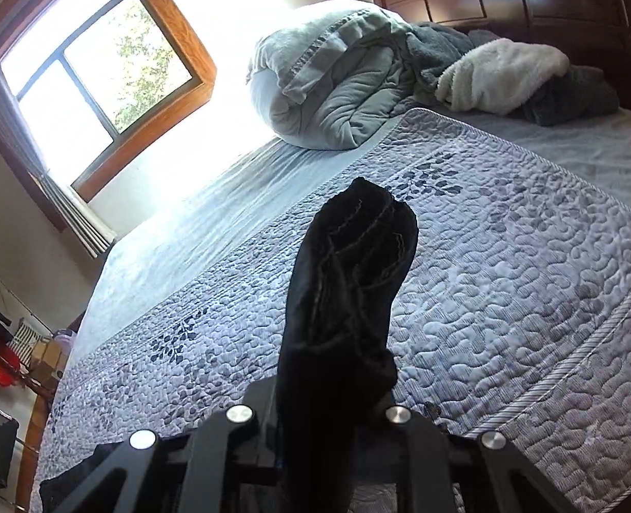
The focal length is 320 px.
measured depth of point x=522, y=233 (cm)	36.1
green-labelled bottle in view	No
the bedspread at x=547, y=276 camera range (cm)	30.0
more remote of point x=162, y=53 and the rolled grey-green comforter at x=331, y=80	point x=162, y=53
